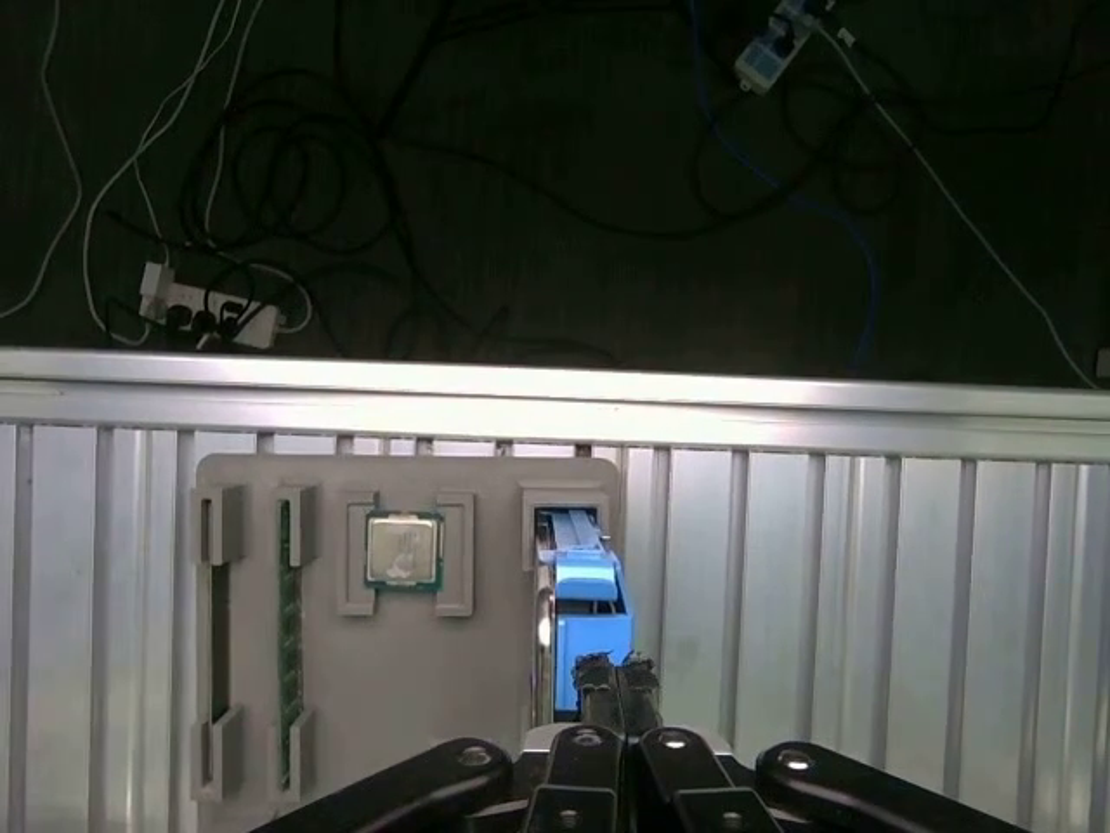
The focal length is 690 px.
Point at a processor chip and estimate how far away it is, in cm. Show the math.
Location: (399, 552)
Opposite edges: (364, 549), (440, 552)
Apparent size = sqrt((440 - 364)**2 + (552 - 549)**2) = 76 px
Actual size ~ 3.6 cm
Depth = focal length * actual size / apparent size = 690 * 3.6 / 76 = 32.7 cm
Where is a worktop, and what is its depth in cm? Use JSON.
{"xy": [868, 573], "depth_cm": 34.6}
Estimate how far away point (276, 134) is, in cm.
113.4
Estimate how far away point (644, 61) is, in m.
1.138
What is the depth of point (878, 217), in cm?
116.2
